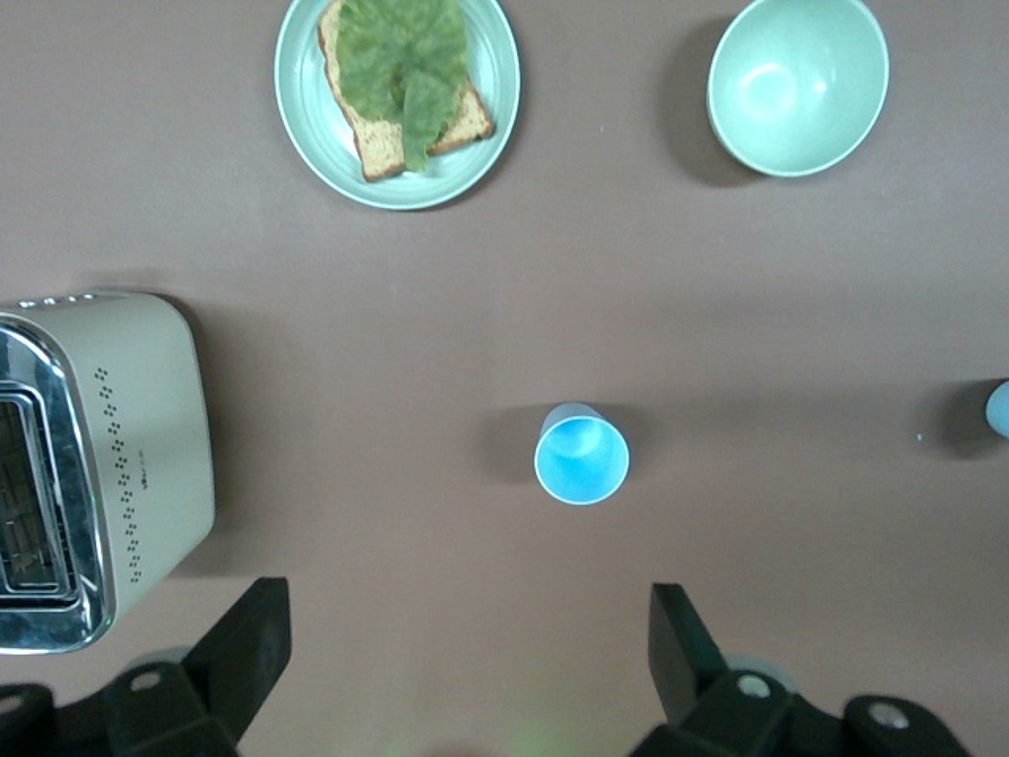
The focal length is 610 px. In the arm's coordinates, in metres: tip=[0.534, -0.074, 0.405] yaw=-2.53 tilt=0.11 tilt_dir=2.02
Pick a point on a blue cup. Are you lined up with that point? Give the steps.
Blue cup: pixel (584, 456)
Where the gripper would land: (505, 365)
Offset right in the image ≈ 0.072 m
Offset up in the image ≈ -0.084 m
Image right, in the arm's axes = (cos(yaw), sin(yaw)) = (cos(-2.53), sin(-2.53)) = (-0.819, -0.574)
Image up, in the arm's axes = (-sin(yaw), cos(yaw)) = (0.574, -0.819)
Move = offset right * image right + offset up * image up = 0.072 * (-0.819, -0.574) + (-0.084) * (0.574, -0.819) = (-0.107, 0.027) m
Goal = tip + move = (0.534, -0.074) + (-0.107, 0.027) = (0.427, -0.047) m
Distance to move = sqrt((-0.107)^2 + 0.027^2) = 0.110 m
Lined up (within 0.02 m)? 0.110 >= 0.02, so no
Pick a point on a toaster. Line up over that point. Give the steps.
Toaster: pixel (106, 473)
Where the gripper would land: (505, 365)
Offset right in the image ≈ -0.278 m
Offset up in the image ≈ -0.045 m
Image right, in the arm's axes = (cos(yaw), sin(yaw)) = (cos(-2.53), sin(-2.53)) = (-0.819, -0.574)
Image up, in the arm's axes = (-sin(yaw), cos(yaw)) = (0.574, -0.819)
Move = offset right * image right + offset up * image up = -0.278 * (-0.819, -0.574) + (-0.045) * (0.574, -0.819) = (0.202, 0.196) m
Goal = tip + move = (0.534, -0.074) + (0.202, 0.196) = (0.736, 0.122) m
Distance to move = sqrt(0.202^2 + 0.196^2) = 0.281 m
Lined up to begin with (within 0.02 m)? 0.281 >= 0.02, so no
